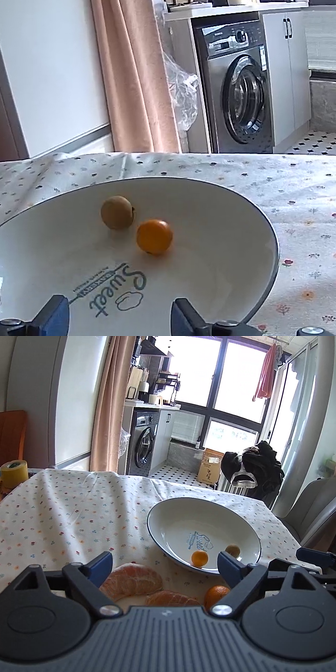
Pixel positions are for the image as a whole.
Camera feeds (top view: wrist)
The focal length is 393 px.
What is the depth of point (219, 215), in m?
0.273
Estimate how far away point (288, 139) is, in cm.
225.2
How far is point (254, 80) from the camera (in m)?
1.822
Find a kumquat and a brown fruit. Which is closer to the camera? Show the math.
Kumquat: at (153, 236), depth ≈ 27.5 cm
Brown fruit: at (117, 211), depth ≈ 30.4 cm
Comparison: 27.5 < 30.4
Closer to the camera: kumquat
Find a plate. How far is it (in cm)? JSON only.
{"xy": [258, 278], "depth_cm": 19.7}
